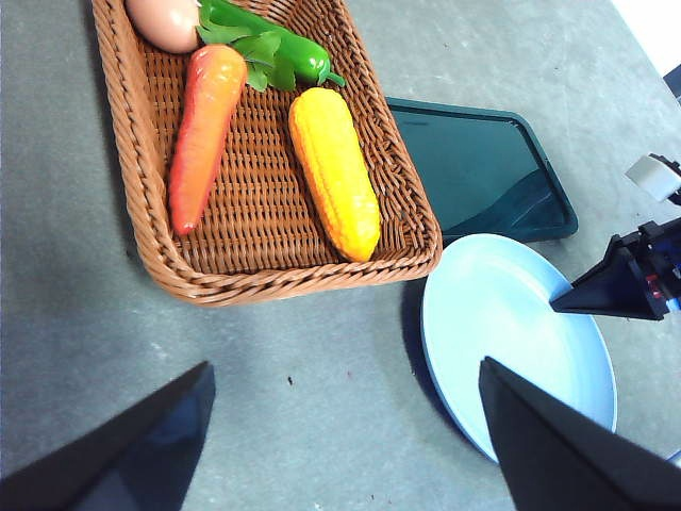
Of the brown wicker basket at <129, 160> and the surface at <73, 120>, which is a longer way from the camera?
surface at <73, 120>
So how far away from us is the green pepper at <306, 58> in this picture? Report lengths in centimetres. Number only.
38
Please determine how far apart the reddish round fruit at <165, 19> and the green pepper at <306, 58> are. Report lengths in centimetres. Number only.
10
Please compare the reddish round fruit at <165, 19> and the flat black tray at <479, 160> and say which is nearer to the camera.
reddish round fruit
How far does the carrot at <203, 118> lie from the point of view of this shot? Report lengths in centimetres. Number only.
31
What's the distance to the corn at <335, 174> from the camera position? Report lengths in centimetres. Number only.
33
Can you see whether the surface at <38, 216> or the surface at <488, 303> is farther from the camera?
surface at <488, 303>
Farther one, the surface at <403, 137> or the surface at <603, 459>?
surface at <403, 137>
